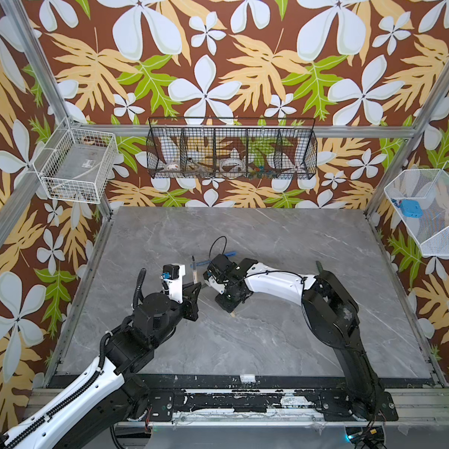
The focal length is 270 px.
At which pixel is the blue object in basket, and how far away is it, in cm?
(411, 208), 86.9 cm
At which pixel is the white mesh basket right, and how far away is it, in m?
(425, 199), 0.903 m
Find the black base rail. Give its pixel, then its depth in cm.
(171, 398), 76.6 cm
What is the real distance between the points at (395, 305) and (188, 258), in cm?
76.1
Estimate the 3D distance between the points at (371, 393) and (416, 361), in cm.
31.4
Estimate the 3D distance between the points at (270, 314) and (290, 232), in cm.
38.4
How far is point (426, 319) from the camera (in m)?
0.920
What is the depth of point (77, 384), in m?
0.488
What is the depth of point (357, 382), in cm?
62.2
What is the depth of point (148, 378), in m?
0.820
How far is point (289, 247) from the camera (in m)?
1.107
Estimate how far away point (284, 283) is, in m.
0.604
